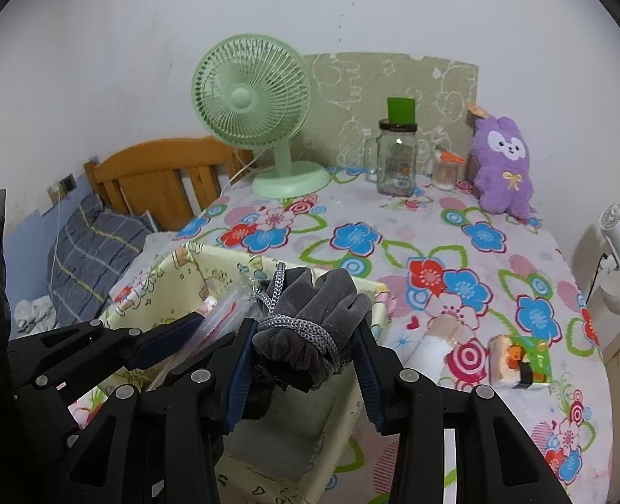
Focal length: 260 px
Prompt: I'd like the distance from the camera to the green desk fan. Answer in cm. Answer in JSON.
Response: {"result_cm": 36}

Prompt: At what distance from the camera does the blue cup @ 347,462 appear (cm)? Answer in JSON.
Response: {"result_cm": null}

Prompt: Where in the image do you see the flowered tablecloth, and how far from the camera (in cm)? Answer in JSON.
Response: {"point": [476, 266], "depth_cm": 31}

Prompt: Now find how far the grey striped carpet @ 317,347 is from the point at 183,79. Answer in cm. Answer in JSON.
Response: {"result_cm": null}

